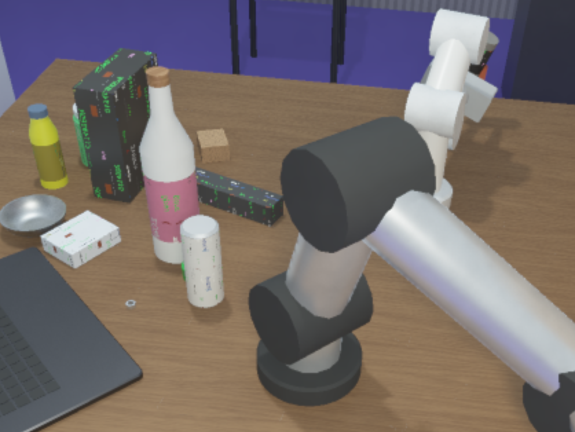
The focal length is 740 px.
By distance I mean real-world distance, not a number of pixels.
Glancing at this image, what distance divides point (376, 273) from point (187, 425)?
15.76 inches

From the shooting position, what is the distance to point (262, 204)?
1.247 metres

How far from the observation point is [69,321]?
1055 mm

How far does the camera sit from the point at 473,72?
1463mm

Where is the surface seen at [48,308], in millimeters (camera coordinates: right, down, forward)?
(-338, 133, 1076)

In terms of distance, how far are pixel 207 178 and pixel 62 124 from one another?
0.403 meters

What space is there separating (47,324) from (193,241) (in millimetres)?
238

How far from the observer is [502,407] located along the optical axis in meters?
0.931

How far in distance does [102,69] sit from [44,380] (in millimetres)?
544

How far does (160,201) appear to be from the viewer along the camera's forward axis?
3.662 ft

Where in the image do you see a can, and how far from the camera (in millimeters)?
(202, 260), 1039 millimeters

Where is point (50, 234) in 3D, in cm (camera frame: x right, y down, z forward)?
(-36.9, 3.1, 119.3)

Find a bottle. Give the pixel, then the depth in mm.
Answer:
(47,147), 1307 mm

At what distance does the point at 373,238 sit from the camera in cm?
73.6

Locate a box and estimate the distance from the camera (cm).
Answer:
(238, 197), 126.4 cm

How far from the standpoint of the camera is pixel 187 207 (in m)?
1.131

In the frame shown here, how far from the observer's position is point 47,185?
1.348 metres

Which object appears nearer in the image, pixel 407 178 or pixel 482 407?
pixel 407 178
